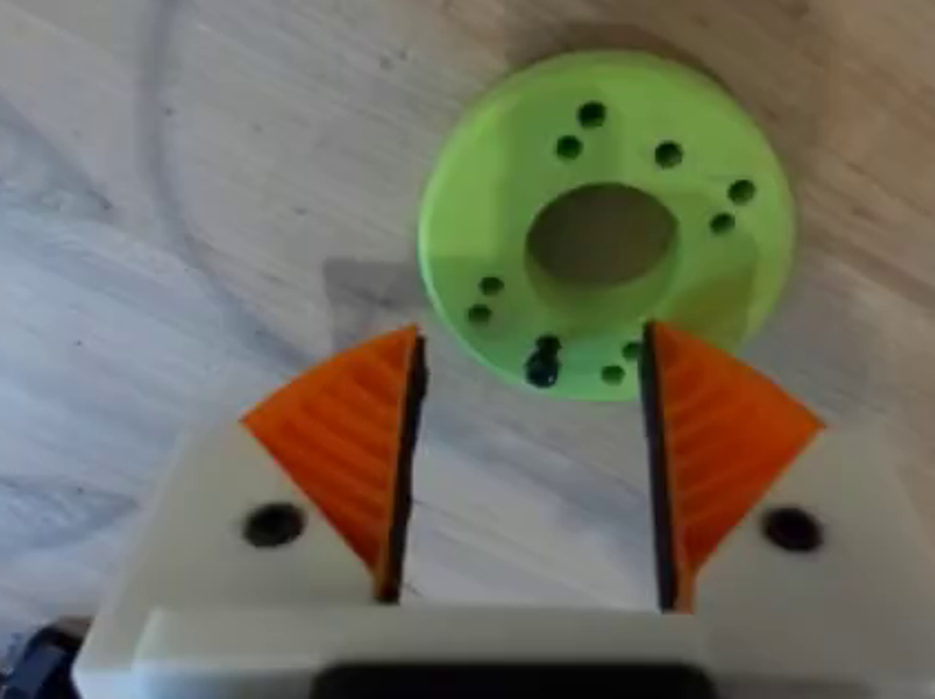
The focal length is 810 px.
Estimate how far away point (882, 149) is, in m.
0.194
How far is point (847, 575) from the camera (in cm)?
12.8
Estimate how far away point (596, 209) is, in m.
0.202
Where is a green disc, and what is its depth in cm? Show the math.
Position in the image: (609, 209)
Edges: (434, 305), (766, 139)
Apparent size = √((766 − 434)² + (305 − 139)²) = 371 px
Physical size ≈ 9.0 cm
Distance from the camera = focal length × physical size ÷ apparent size = 810 × 9.0 ÷ 371 = 19.6 cm
